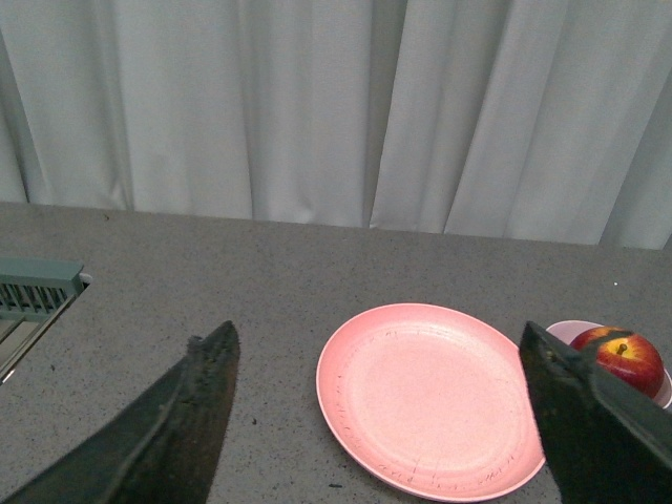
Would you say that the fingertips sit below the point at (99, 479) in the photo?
Nope.
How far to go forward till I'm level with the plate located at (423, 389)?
223 millimetres.
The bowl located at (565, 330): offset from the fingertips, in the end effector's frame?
Right 248 millimetres, down 236 millimetres, forward 284 millimetres.
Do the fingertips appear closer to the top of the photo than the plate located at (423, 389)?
Yep.
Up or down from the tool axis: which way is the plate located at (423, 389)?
Down.
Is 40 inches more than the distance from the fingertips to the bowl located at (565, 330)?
Yep.
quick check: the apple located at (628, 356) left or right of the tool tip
Right.
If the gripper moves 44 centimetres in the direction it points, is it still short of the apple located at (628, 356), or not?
Nope.
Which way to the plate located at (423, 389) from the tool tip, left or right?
Right.
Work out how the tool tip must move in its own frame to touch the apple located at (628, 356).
Right 269 millimetres, down 211 millimetres, forward 215 millimetres.
